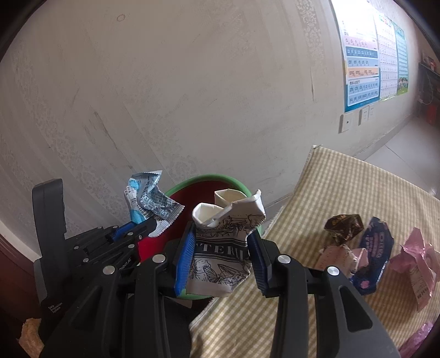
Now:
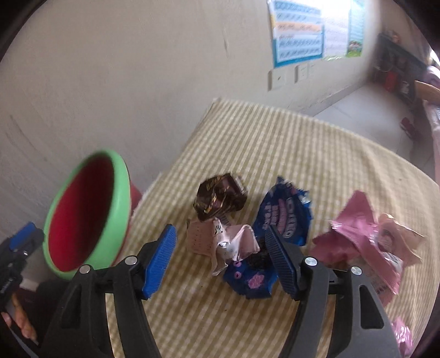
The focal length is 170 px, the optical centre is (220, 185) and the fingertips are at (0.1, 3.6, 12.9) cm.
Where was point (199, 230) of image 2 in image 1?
[330, 253]
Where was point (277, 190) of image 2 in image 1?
[374, 227]
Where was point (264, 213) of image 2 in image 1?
[365, 241]
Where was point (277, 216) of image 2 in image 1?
[372, 244]
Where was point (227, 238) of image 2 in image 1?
[356, 257]
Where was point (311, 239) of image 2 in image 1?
[390, 258]
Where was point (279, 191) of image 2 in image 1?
[375, 227]
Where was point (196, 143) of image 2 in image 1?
[310, 185]
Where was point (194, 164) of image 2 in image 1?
[312, 203]
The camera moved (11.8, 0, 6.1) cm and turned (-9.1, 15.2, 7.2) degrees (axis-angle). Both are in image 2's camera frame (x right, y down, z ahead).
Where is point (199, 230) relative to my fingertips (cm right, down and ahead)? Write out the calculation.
Match in image 1: (330, 253)
Lens distortion: too large to triangulate
Depth by eye ≈ 14.6 cm
Right of the camera = (x − centre x) × depth / focal length = (199 − 220) × 14.6 / 170 = -1.8 cm
Down from the camera = (y − centre y) × depth / focal length = (230 − 185) × 14.6 / 170 = 3.9 cm
From the fingertips = (right, down, depth) − fingertips = (-1.8, 3.9, 14.6) − (0.1, 3.6, 12.9) = (-1.9, 0.3, 1.7) cm
Would closing now pinch that exact spot? no
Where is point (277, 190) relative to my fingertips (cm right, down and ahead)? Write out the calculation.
Match in image 1: (374, 227)
Lens distortion: too large to triangulate
Depth by eye ≈ 14.0 cm
Right of the camera ≈ 4.9 cm
Down from the camera ≈ 0.4 cm
From the fingertips = (right, down, depth) − fingertips = (4.9, 0.4, 14.0) − (0.1, 3.6, 12.9) = (4.8, -3.2, 1.1) cm
Would closing now pinch that exact spot? no
